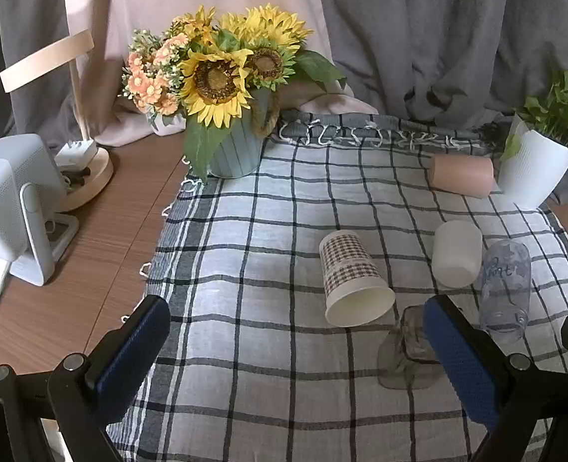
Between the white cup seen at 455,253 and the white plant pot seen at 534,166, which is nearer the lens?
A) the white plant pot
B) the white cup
B) the white cup
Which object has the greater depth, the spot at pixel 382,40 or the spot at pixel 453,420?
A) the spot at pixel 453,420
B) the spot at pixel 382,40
B) the spot at pixel 382,40
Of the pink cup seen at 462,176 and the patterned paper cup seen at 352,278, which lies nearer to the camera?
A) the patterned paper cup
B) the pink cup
A) the patterned paper cup
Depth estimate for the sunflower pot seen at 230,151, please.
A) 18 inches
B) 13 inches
A) 18 inches
